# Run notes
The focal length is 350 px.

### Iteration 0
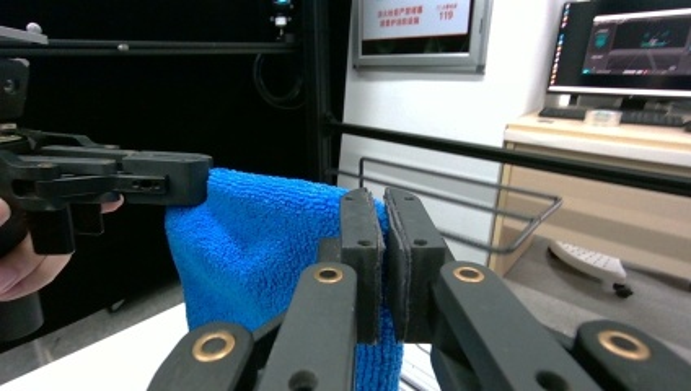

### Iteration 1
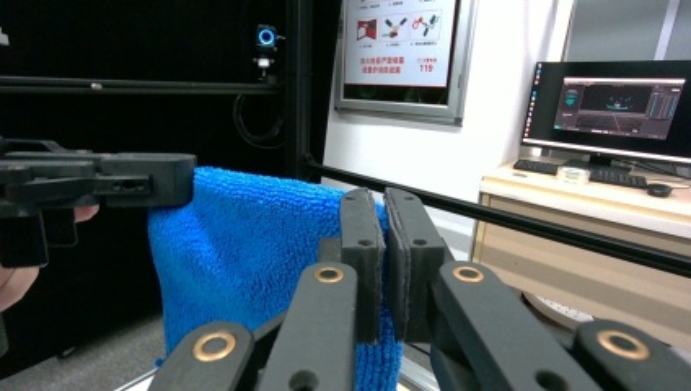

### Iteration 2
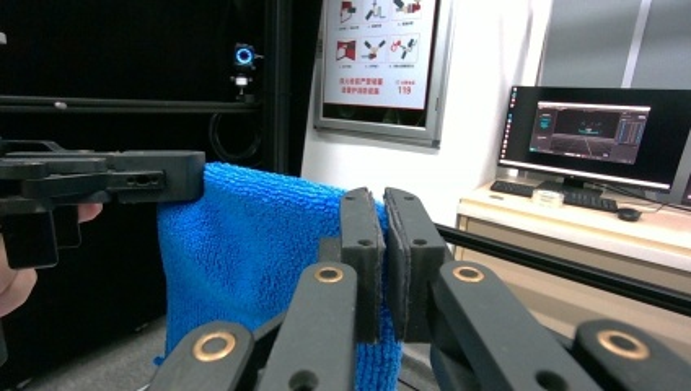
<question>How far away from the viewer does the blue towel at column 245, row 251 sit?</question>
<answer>About 0.17 m</answer>
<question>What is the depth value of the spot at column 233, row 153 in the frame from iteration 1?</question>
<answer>About 1.47 m</answer>
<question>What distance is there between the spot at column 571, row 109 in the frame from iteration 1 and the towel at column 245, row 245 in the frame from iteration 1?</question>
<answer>About 1.64 m</answer>
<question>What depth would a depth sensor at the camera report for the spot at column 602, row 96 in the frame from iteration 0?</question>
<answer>About 1.40 m</answer>
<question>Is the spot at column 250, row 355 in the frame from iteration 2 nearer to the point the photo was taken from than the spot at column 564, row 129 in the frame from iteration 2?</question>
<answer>Yes</answer>
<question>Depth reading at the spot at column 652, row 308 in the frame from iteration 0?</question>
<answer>About 1.41 m</answer>
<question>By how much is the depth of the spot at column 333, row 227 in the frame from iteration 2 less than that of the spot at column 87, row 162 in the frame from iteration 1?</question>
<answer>0.04 m</answer>
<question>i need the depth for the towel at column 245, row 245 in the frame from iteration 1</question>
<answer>About 0.16 m</answer>
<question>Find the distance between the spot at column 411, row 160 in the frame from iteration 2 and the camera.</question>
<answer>About 1.41 m</answer>
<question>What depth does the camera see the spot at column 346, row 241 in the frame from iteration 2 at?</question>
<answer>About 0.08 m</answer>
